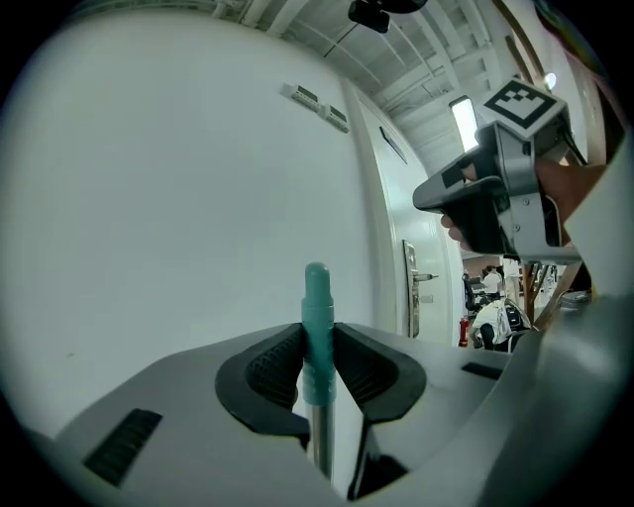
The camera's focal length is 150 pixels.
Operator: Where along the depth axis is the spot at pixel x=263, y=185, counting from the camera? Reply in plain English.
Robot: The spot at pixel x=263, y=185 is at a depth of 19.4 cm.
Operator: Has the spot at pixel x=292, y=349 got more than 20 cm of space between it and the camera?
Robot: no
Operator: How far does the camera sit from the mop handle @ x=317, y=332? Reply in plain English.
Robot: In camera coordinates, the mop handle @ x=317, y=332 has a depth of 9.6 cm.
